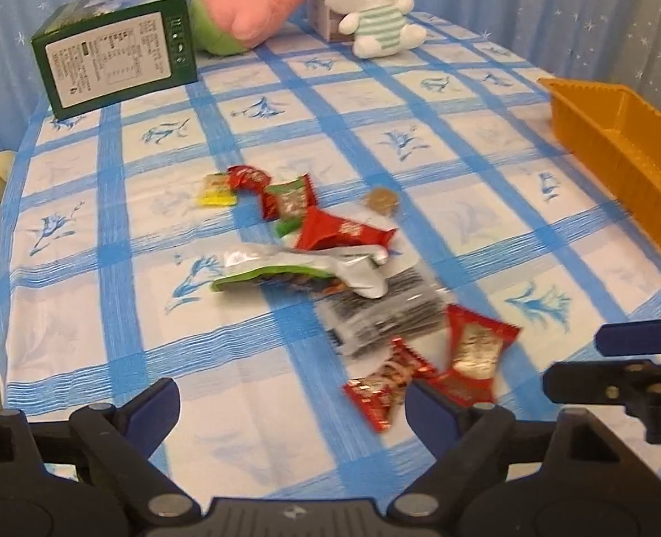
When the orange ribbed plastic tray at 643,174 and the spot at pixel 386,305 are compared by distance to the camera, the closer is the spot at pixel 386,305.
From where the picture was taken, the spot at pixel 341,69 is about five hundred thirty-three millimetres away.
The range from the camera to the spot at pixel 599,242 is three hundred forty-two millimetres.
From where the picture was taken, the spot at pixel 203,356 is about two hundred fifty-two millimetres away.
